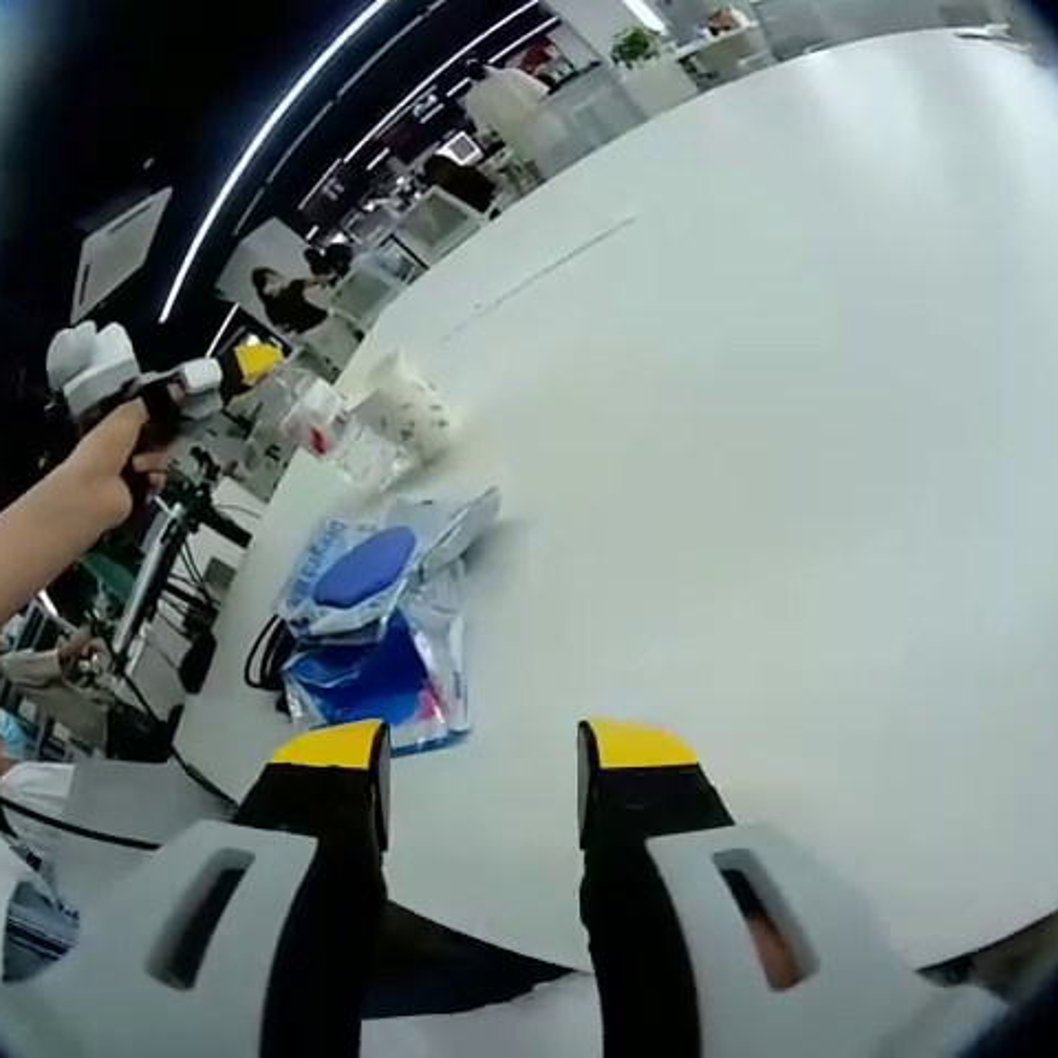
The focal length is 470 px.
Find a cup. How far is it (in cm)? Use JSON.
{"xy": [402, 406], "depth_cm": 34.5}
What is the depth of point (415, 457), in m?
0.391
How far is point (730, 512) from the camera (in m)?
0.166
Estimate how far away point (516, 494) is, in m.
0.278
